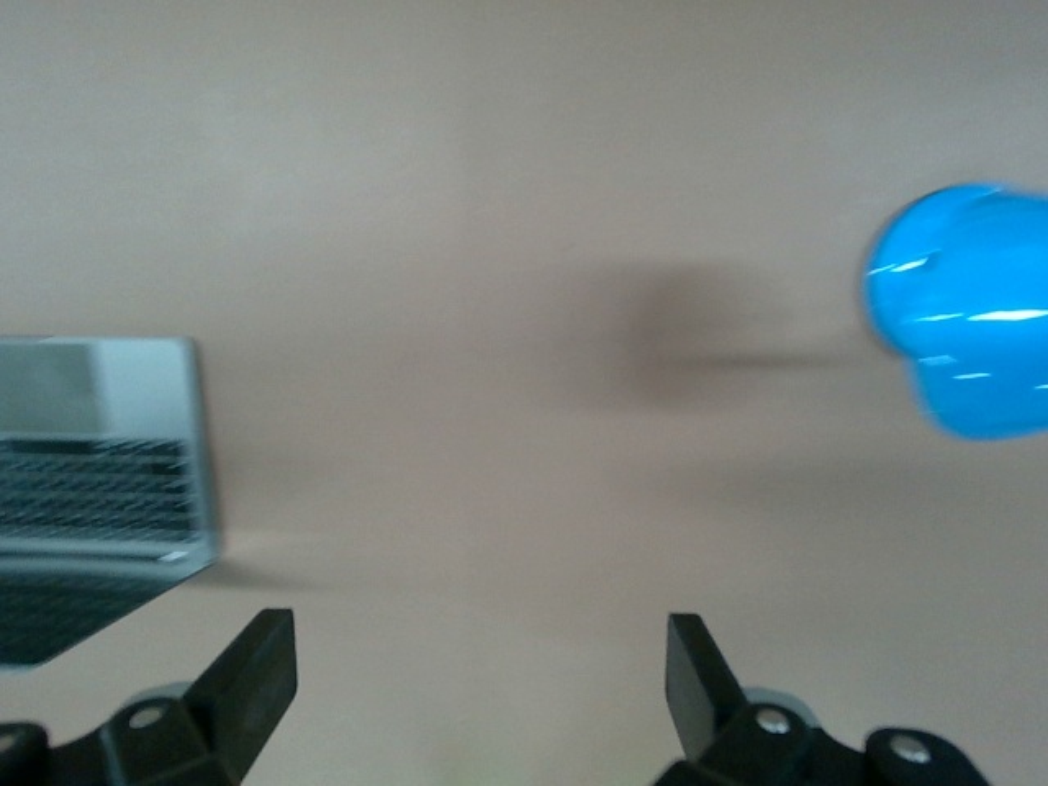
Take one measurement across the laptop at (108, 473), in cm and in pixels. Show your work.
Actual span ≈ 24.0 cm
Edge pixels: (108, 338), (108, 623)
Apparent span = 623 - 338 = 285 px
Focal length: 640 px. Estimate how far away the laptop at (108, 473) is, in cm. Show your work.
Distance = focal length * actual span / apparent span = 640 * 24.0 / 285 = 53.9 cm
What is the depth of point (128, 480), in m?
0.578
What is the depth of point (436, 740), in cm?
63.6
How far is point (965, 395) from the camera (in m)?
0.293
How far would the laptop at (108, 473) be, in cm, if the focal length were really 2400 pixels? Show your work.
Distance = focal length * actual span / apparent span = 2400 * 24.0 / 285 = 202.1 cm
